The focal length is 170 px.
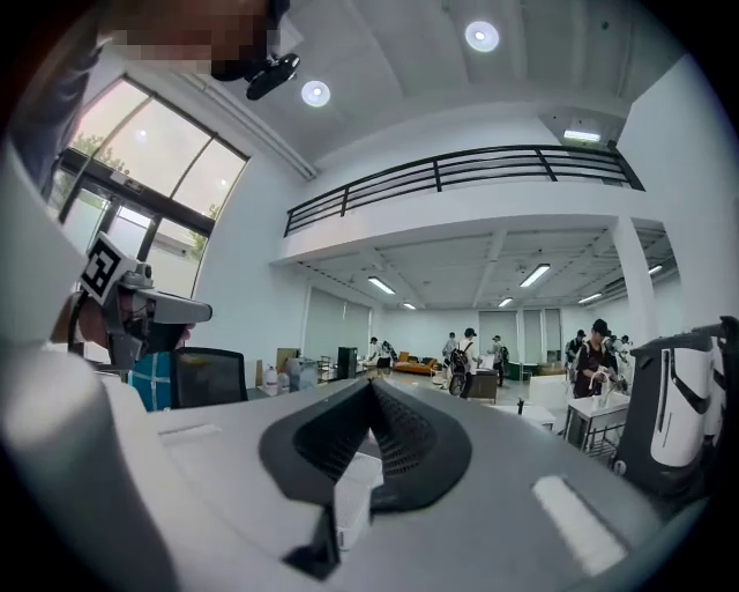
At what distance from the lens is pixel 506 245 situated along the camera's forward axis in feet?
7.177

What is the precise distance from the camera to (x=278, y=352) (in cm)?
308.4

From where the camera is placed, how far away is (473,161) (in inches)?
69.21

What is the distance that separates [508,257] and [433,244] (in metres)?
1.357

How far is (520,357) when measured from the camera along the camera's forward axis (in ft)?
14.049

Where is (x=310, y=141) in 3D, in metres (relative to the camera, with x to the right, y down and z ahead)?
(-1.349, -3.312, 2.941)

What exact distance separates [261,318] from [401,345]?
4.644 metres

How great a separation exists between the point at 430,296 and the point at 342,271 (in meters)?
2.795

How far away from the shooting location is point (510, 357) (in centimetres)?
444.1

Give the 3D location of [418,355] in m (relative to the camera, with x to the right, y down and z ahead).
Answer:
(1.590, 2.104, 5.685)

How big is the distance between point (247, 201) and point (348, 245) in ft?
7.453

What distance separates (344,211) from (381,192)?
645 mm

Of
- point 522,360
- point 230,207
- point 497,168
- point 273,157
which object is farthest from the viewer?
point 522,360

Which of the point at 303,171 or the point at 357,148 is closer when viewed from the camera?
the point at 357,148

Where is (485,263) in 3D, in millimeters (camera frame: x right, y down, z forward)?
(1924, -530, 2631)

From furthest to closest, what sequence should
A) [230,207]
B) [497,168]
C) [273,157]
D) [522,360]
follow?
[522,360] → [273,157] → [230,207] → [497,168]

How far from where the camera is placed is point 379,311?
6.145 meters

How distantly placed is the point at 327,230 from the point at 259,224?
1.582 meters

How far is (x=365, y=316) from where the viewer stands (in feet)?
19.550

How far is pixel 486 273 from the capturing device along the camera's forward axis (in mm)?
2870

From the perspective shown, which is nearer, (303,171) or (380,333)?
(303,171)

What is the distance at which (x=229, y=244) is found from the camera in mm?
2399

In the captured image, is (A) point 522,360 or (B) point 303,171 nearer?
(B) point 303,171
